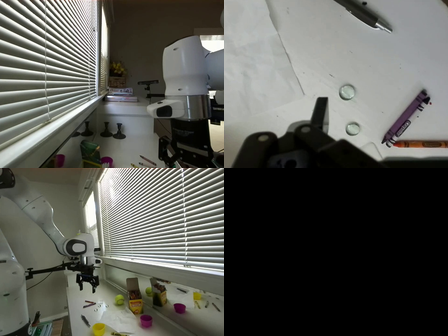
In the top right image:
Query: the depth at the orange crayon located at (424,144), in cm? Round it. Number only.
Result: 33
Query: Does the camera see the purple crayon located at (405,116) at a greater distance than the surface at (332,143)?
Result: Yes.
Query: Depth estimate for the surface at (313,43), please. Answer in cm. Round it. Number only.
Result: 28
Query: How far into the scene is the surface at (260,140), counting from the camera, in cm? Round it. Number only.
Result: 11
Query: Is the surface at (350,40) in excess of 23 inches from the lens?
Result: No.
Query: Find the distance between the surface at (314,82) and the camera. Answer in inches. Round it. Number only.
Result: 12
